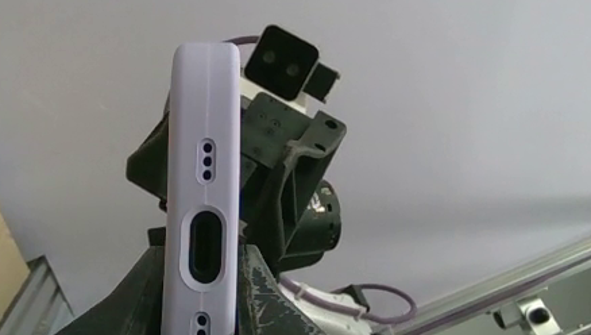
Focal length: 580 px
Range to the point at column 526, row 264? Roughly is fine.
0.90 meters
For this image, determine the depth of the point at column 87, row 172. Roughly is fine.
0.75 meters
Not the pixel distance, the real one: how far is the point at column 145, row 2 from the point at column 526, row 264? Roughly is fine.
0.67 meters
